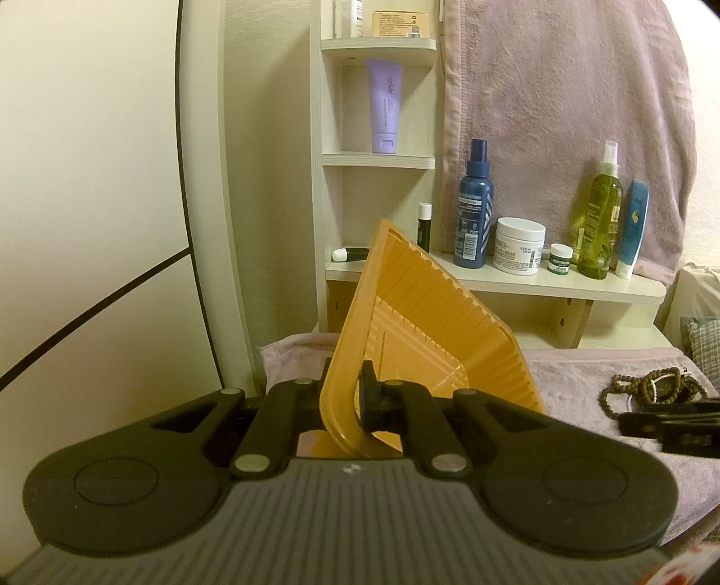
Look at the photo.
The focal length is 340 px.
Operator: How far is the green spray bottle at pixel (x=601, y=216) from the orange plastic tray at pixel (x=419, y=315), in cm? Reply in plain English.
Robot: roughly 26.3 centimeters
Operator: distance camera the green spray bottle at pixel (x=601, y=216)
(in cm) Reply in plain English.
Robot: I'd say 31.7 centimeters.
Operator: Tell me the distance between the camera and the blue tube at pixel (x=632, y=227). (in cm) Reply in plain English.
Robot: I'd estimate 32.6 centimeters.
